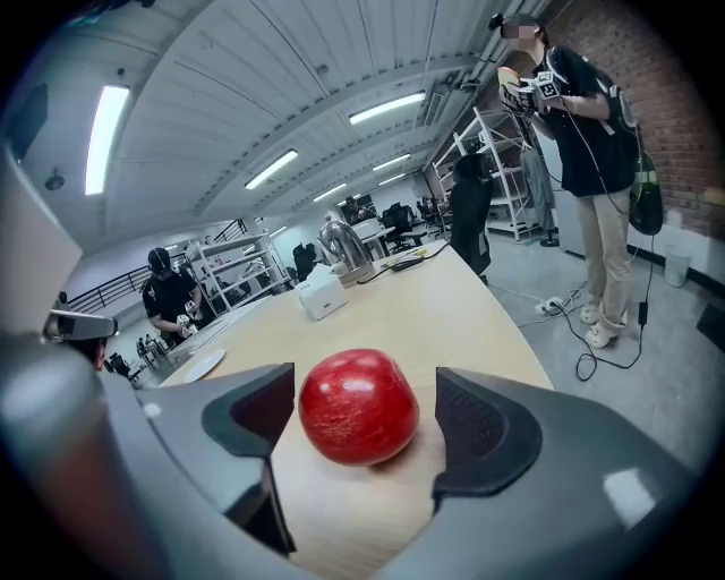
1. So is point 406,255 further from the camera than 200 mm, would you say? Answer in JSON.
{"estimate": true}
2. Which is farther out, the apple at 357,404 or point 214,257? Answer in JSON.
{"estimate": "point 214,257"}
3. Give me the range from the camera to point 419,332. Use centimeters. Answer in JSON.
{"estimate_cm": 21.6}
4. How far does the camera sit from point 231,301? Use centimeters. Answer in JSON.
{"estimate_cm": 317.8}
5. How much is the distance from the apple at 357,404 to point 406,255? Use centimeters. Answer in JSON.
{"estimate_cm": 54.7}
